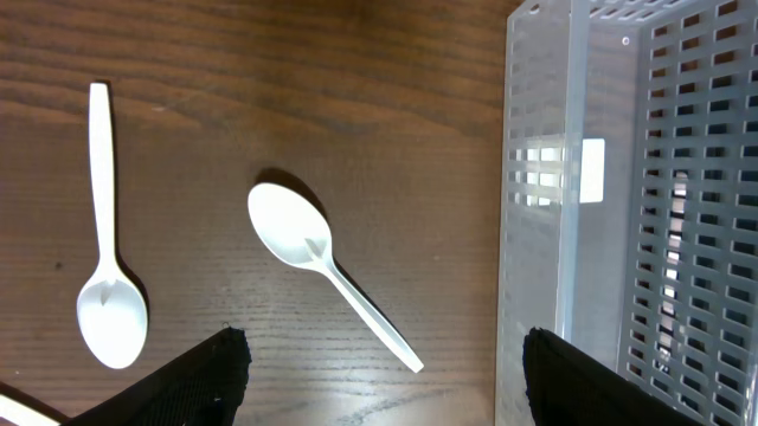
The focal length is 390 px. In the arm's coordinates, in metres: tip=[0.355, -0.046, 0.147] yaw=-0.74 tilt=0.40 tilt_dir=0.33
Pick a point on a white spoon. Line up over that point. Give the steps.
White spoon: pixel (297, 234)
Spot straight below the gripper: (331, 241)
Offset right in the image ≈ -0.021 m
Offset up in the image ≈ 0.005 m
Image right, in the arm's axes = (cos(yaw), sin(yaw)) = (cos(-0.74), sin(-0.74)) = (0.738, -0.674)
Image up, in the arm's axes = (-sin(yaw), cos(yaw)) = (0.674, 0.738)
Move = offset right × image right + offset up × image up = -0.021 × (0.738, -0.674) + 0.005 × (0.674, 0.738) = (-0.012, 0.018) m
Goal = tip + move = (0.355, -0.046) + (-0.012, 0.018) = (0.343, -0.028) m
Distance to move = √((-0.012)² + 0.018²) = 0.022 m
Lined up already (within 0.02 m)? 0.022 ≥ 0.02, so no
